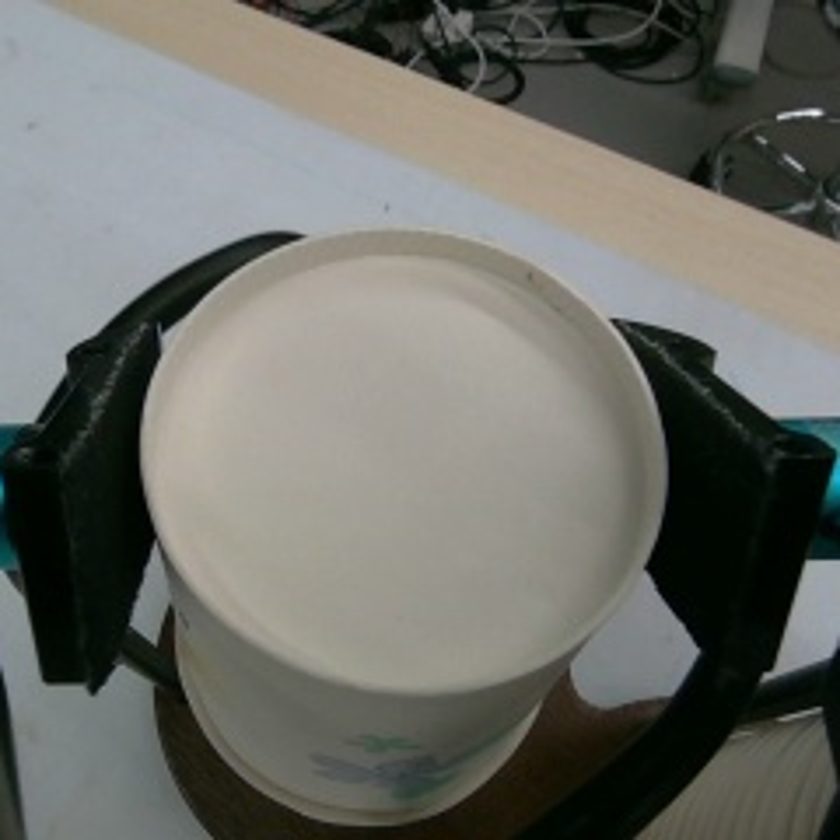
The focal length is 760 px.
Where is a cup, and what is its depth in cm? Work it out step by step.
Position in the image: (407, 456)
Edges: (165, 359), (573, 654)
Span in the image = sqrt((573 - 165)^2 + (654 - 359)^2) = 503 px
Physical span: about 5.4 cm
Depth = focal length * physical span / span in the image = 760 * 5.4 / 503 = 8.2 cm
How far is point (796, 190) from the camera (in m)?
1.144
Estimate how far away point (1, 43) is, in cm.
34.4
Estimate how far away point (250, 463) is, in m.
0.084
